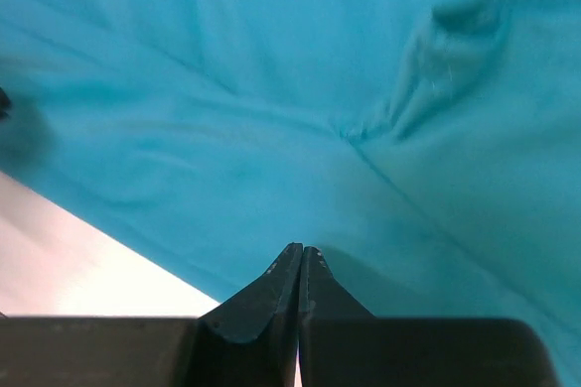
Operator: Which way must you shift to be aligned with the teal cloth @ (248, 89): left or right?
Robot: left
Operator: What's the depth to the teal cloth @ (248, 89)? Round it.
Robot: 7 in
